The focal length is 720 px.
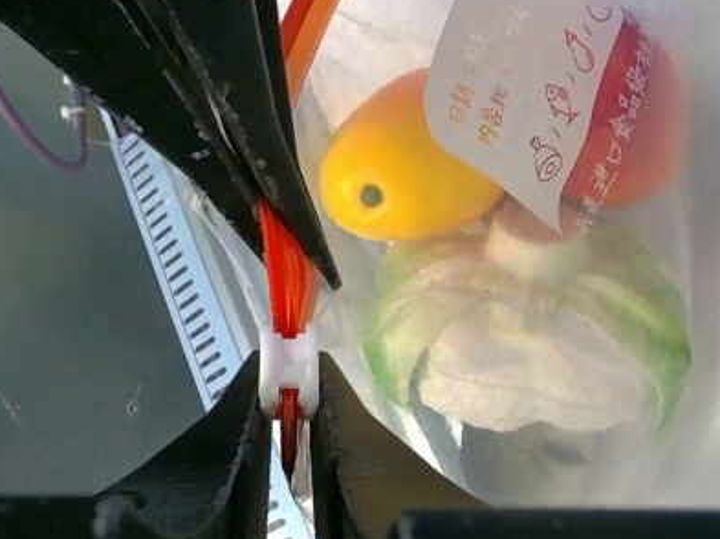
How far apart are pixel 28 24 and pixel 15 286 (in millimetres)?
504

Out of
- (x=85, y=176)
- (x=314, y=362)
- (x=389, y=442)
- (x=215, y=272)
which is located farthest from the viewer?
(x=85, y=176)

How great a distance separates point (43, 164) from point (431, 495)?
0.559 meters

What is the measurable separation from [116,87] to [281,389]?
0.062m

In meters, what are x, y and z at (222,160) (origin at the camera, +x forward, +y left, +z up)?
(0.139, 0.027, 0.021)

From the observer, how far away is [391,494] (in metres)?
0.090

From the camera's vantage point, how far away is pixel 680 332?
0.297 metres

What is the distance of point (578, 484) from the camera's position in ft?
1.096

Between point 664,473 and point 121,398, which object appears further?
point 121,398

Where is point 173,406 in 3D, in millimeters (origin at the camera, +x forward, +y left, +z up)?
(459, 123, -90)

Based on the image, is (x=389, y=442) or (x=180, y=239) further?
(x=180, y=239)

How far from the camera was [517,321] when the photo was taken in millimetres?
288

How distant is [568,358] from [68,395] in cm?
37.6

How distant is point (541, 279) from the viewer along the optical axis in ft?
0.950

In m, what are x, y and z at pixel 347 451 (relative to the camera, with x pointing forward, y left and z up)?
(0.106, 0.002, -0.027)

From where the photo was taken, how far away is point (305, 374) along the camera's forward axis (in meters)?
0.136

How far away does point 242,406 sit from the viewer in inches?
5.16

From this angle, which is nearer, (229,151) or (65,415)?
(229,151)

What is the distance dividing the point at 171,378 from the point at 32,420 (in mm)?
146

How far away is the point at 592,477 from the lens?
33.2cm

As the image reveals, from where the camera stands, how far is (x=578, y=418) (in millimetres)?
291

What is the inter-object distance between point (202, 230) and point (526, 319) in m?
0.255

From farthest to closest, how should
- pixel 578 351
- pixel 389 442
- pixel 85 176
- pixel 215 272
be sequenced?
pixel 85 176
pixel 215 272
pixel 578 351
pixel 389 442
